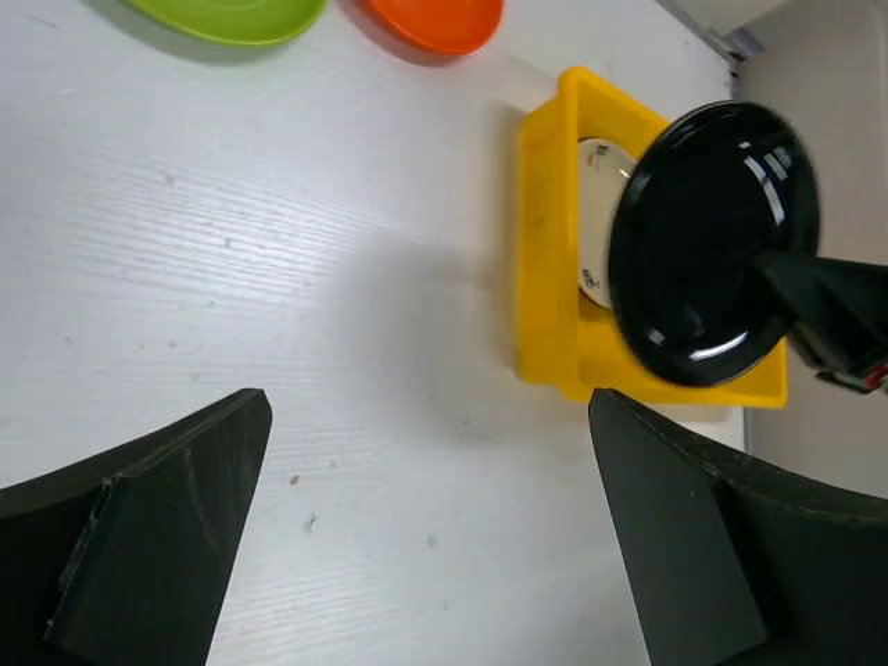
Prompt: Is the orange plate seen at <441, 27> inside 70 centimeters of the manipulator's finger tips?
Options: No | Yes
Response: Yes

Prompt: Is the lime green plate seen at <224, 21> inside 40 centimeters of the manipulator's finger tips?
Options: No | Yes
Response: Yes

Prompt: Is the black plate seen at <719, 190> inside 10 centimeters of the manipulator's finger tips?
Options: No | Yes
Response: No

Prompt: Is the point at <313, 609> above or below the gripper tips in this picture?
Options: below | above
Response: below

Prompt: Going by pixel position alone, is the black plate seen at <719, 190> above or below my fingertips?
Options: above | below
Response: above

